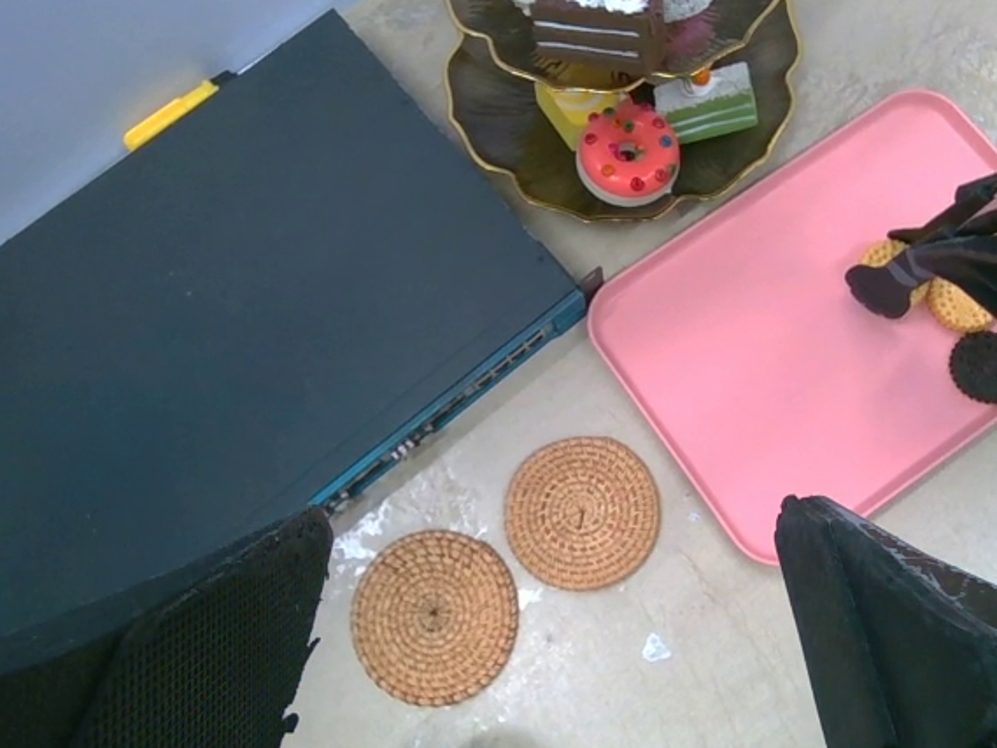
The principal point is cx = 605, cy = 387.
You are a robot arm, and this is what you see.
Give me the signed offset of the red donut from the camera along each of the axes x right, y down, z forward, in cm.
[1.5, -15.8, 48.9]
